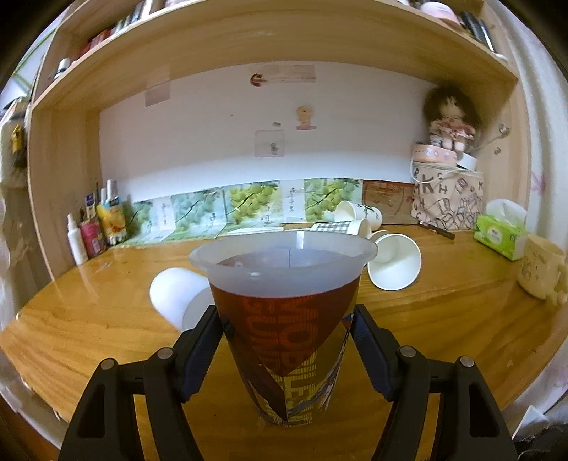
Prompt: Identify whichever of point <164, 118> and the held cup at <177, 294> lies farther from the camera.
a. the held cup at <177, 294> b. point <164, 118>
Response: b. point <164, 118>

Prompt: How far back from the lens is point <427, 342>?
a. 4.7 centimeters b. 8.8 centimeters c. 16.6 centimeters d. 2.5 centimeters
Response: c. 16.6 centimeters

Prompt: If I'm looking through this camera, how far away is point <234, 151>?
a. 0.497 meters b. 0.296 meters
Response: a. 0.497 meters

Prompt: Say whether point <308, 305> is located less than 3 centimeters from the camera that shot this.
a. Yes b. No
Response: b. No

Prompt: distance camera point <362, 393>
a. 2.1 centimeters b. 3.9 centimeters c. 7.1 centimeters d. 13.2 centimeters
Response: d. 13.2 centimeters

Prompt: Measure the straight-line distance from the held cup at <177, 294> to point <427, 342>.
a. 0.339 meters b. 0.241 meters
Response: b. 0.241 meters

